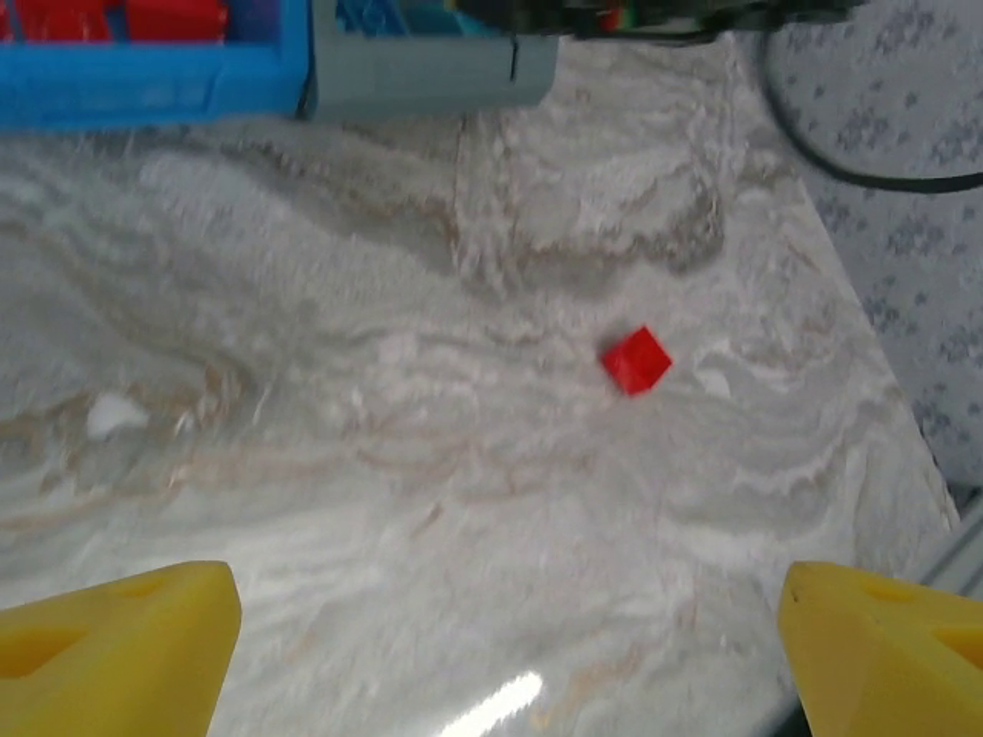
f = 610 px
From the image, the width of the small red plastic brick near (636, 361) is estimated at 3.7 cm.
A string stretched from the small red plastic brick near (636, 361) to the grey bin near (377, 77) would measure 21.6 cm.
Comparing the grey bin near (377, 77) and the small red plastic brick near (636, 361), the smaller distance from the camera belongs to the grey bin.
